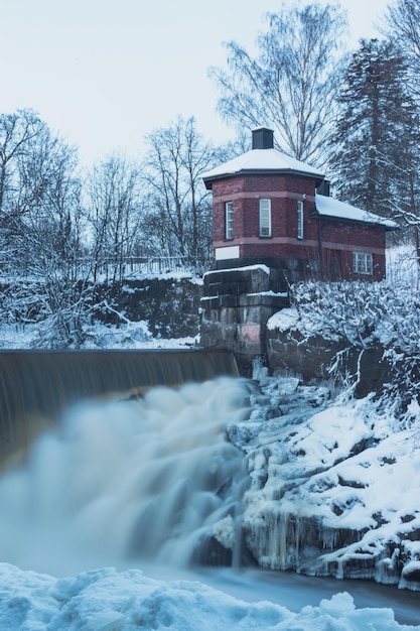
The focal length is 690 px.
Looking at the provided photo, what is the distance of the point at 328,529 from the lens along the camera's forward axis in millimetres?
9664

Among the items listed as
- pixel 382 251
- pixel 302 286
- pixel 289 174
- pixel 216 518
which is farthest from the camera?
pixel 382 251

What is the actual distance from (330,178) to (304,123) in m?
4.39

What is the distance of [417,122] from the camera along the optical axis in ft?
66.4

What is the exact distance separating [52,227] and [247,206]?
8.88m

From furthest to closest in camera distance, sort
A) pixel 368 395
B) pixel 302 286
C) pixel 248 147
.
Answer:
pixel 248 147 → pixel 302 286 → pixel 368 395

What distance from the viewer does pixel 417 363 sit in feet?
39.2

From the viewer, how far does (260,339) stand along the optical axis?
16828 mm

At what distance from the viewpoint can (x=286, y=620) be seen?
16.7ft

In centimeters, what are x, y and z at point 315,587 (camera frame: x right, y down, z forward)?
(137, 352, 891)

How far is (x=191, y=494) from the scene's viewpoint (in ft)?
36.3

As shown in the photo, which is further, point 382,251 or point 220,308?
point 382,251

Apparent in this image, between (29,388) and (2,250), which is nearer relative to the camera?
(29,388)

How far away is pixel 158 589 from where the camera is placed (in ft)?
18.0

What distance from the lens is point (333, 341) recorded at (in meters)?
14.7

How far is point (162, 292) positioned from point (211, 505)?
48.5ft

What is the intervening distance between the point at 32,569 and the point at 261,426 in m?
5.23

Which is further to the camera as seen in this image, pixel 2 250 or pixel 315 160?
pixel 315 160

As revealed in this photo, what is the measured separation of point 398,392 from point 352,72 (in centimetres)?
2354

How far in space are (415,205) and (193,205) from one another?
1697cm

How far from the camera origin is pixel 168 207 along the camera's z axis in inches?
1537

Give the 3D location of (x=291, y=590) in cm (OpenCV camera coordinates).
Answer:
(105, 354, 886)

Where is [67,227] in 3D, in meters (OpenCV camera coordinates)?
(-5.10, -3.16, 24.64)
